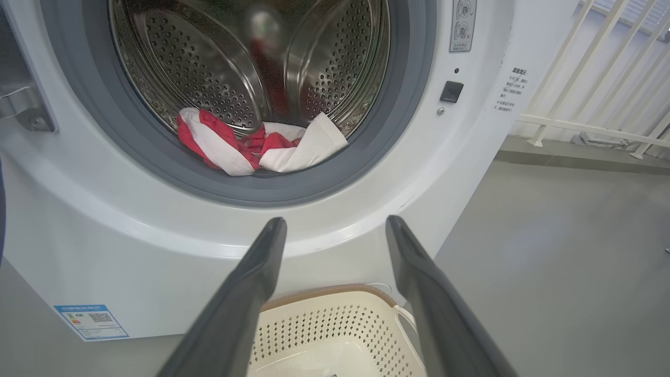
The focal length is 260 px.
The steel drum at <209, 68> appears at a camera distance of 52 cm.
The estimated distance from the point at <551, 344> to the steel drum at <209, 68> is 99 cm.
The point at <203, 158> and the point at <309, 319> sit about 32 cm from each other.
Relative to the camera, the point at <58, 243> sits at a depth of 27 cm.
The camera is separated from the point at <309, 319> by 45 cm.
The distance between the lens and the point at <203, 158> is 31 cm.
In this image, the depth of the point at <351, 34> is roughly 52 cm.
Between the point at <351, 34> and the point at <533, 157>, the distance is 138 cm.
